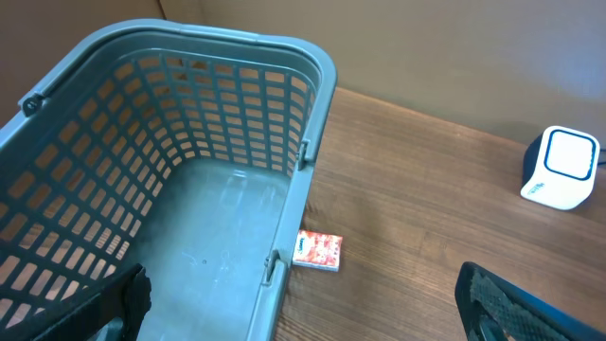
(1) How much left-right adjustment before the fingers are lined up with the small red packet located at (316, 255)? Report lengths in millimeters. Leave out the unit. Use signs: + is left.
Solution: -20
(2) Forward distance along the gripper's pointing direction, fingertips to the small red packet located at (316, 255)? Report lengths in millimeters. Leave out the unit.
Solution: 297
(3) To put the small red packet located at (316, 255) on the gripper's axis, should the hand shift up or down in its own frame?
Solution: down
